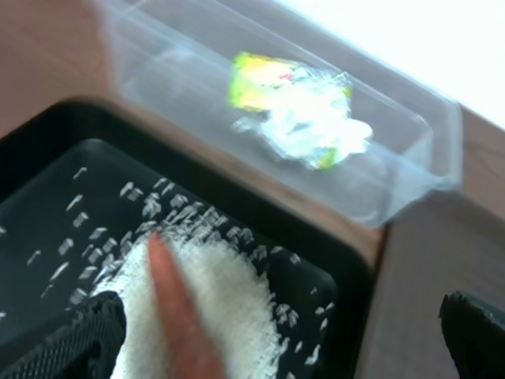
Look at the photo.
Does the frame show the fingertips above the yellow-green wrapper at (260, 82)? no
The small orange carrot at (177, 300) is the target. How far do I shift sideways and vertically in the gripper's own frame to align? 6.7 centimetres to the left and 8.8 centimetres down
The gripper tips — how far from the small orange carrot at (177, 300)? approximately 14.5 centimetres
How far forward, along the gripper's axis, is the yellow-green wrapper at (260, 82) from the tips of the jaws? approximately 19.5 centimetres
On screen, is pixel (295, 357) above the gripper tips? no
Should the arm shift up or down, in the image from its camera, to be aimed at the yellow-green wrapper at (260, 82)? up
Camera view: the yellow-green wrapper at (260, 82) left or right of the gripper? left
